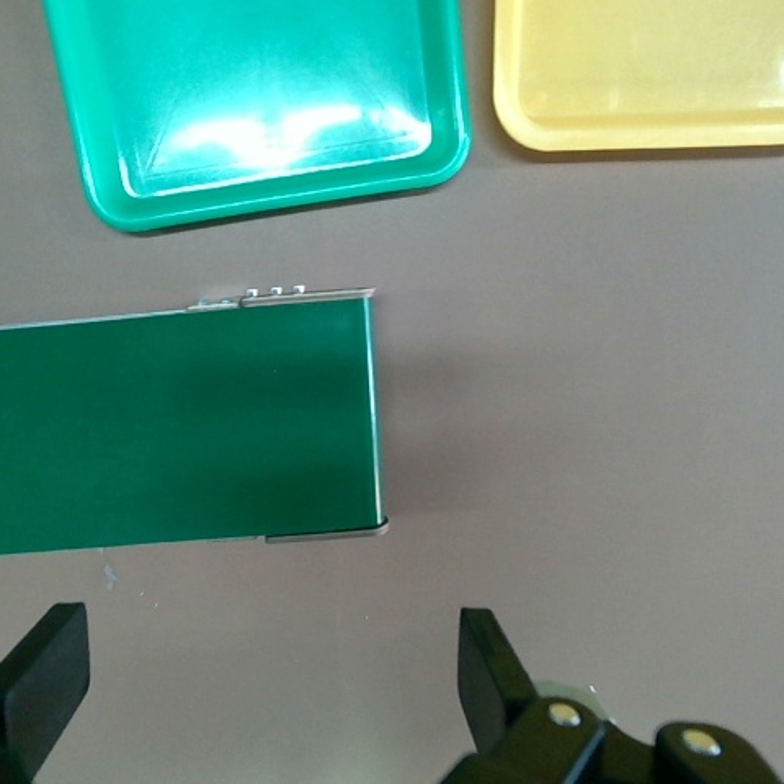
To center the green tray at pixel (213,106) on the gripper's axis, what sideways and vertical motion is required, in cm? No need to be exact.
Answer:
left: 6 centimeters / up: 22 centimeters
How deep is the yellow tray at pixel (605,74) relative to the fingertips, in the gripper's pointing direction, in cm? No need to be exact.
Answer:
28 centimeters
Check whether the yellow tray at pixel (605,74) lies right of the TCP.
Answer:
yes
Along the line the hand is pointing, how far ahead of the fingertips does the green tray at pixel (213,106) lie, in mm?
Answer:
283 millimeters
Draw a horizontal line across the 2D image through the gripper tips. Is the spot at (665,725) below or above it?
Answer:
below
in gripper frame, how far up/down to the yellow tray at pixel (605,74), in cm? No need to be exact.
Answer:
up: 24 centimeters
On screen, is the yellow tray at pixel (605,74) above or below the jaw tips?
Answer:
above
